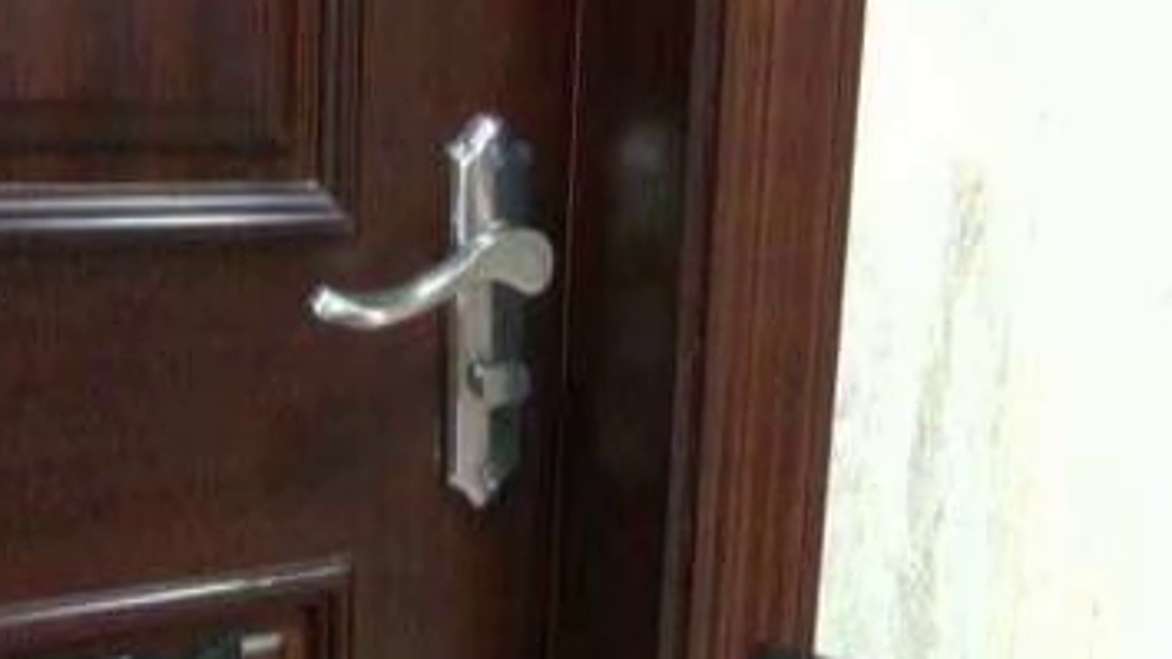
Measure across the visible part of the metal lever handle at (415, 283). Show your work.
Physical span ≈ 12.0 cm
Edges: (311, 307), (550, 253)
Span in the image = sqrt((550 - 311)^2 + (307 - 253)^2) = 245 px
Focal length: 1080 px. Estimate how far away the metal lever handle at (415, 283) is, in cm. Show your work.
Distance = focal length * physical span / span in the image = 1080 * 12.0 / 245 = 52.9 cm
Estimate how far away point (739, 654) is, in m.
0.522
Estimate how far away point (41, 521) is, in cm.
49.9
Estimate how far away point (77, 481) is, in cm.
50.3
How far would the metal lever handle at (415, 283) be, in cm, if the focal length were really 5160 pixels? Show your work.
Distance = focal length * physical span / span in the image = 5160 * 12.0 / 245 = 252.7 cm
